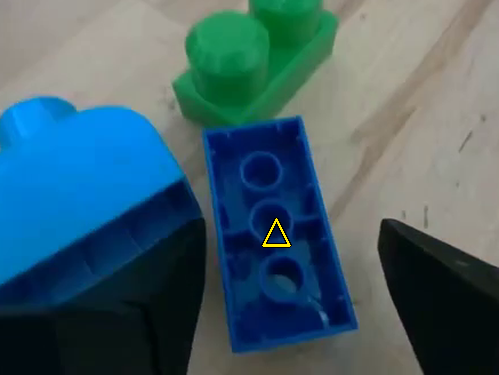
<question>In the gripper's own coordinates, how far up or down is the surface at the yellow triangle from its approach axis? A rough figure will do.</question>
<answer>Up 3 millimeters</answer>
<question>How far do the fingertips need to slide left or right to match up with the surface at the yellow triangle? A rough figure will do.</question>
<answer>Left 6 millimeters</answer>
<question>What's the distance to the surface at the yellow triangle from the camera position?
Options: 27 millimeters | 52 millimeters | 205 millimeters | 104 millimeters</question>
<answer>104 millimeters</answer>
